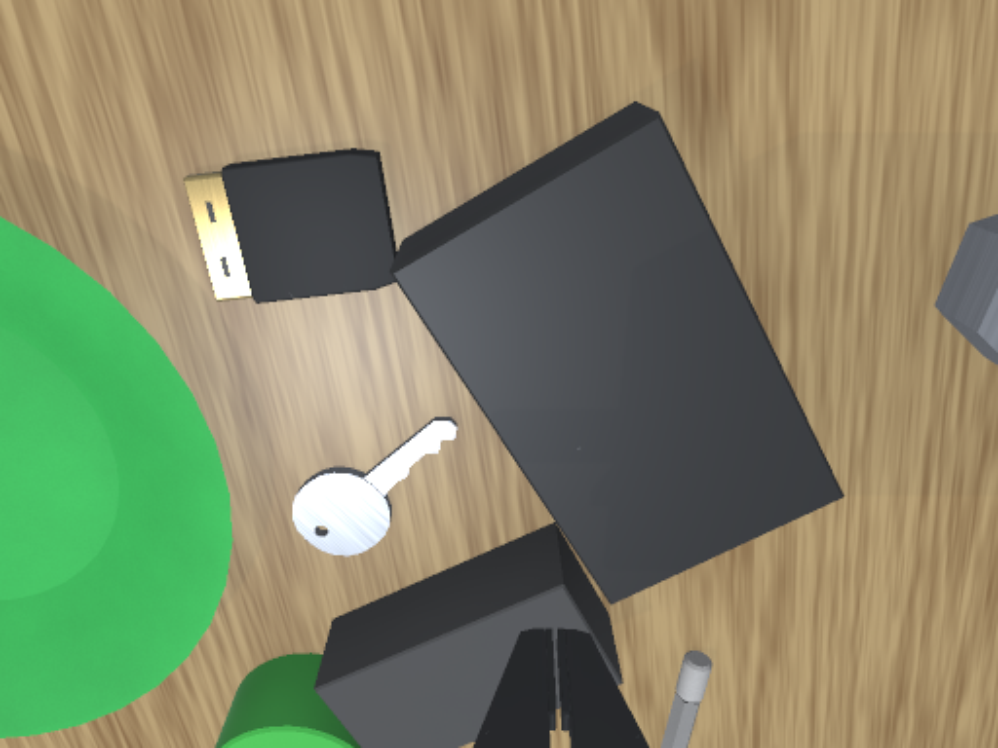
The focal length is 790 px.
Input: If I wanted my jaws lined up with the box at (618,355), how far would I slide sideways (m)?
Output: 0.015 to the right
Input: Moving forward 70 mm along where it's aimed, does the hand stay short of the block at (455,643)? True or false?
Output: false
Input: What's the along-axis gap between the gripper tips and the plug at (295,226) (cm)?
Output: 6.4
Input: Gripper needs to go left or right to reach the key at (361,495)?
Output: left
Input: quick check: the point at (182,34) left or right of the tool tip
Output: left
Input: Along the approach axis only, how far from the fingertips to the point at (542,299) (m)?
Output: 0.043
